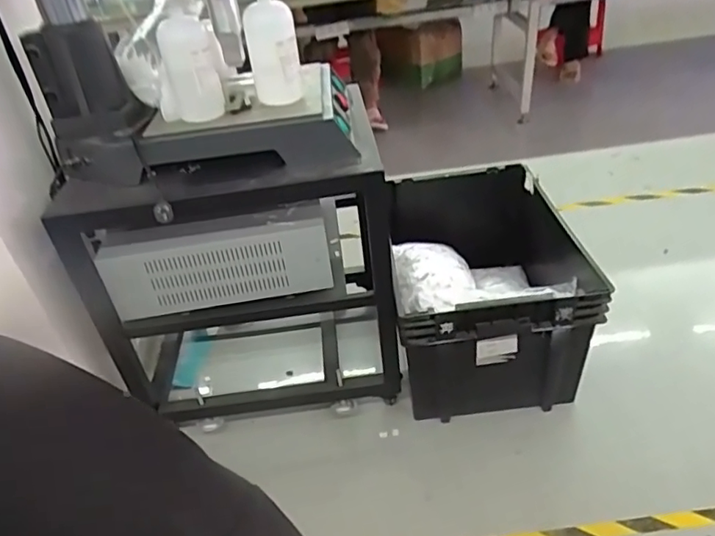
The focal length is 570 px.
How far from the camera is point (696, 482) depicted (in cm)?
119.4

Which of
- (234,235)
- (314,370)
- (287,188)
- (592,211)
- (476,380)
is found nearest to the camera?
(287,188)

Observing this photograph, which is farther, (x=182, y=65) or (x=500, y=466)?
(x=500, y=466)

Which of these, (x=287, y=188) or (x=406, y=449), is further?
(x=406, y=449)

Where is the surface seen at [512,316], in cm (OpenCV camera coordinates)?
(33.9, 11.1, 123.9)

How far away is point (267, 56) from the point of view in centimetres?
112.5

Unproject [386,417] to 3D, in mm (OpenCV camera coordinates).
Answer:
(77, 394, 1439)

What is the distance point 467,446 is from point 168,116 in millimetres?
1010

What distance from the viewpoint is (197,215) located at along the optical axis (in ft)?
3.761

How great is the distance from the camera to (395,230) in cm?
178.6

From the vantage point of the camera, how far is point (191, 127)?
1.141 meters

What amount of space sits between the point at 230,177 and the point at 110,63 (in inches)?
12.59

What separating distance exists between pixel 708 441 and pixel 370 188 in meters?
0.988

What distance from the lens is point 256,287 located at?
4.111ft

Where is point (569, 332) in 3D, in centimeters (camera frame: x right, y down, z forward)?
(47.4, 15.0, 126.7)

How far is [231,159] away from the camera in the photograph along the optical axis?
3.776 feet

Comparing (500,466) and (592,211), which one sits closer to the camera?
(500,466)

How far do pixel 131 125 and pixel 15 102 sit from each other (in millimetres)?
203

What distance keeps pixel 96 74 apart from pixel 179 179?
252mm

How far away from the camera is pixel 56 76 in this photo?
1178 millimetres

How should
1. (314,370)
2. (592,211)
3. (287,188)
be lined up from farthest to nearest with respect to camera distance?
1. (592,211)
2. (314,370)
3. (287,188)

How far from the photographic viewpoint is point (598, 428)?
4.449 ft

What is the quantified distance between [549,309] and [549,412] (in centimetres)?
33.1
